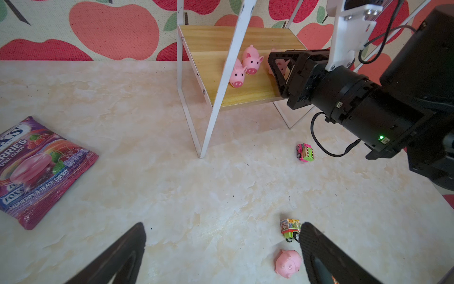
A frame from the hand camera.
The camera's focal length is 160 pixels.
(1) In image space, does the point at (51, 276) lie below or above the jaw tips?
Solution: Below.
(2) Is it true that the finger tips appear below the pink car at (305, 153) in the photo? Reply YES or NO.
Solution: YES.
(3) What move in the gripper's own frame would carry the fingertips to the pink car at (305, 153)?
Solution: Right: 212 millimeters, down: 124 millimeters and forward: 281 millimeters.
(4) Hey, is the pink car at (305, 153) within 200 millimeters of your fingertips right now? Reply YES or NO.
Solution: NO.
